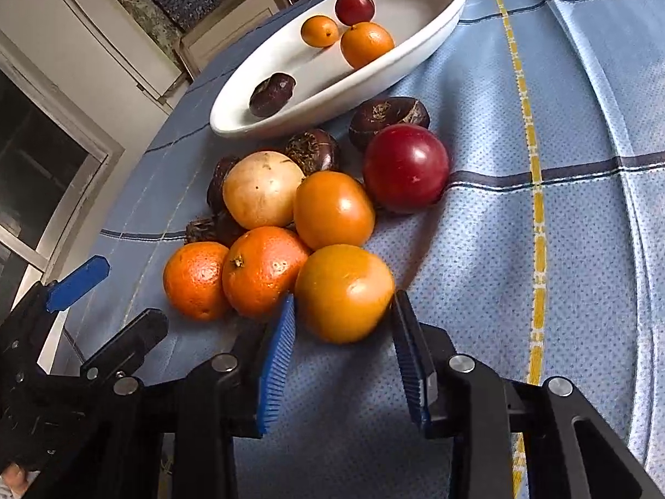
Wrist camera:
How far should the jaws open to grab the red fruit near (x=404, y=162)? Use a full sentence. The true width of the red fruit near (x=404, y=162) is 36 mm.
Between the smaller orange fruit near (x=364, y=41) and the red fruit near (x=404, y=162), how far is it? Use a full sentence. The vector from the red fruit near (x=404, y=162) to the smaller orange fruit near (x=364, y=41) has a length of 113 mm.
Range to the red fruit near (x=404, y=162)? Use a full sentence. The red fruit near (x=404, y=162) sits 134 mm from the camera.
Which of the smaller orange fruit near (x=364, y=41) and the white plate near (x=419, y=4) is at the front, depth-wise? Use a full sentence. From the camera's viewpoint, the closer of the smaller orange fruit near (x=364, y=41) and the white plate near (x=419, y=4) is the smaller orange fruit.
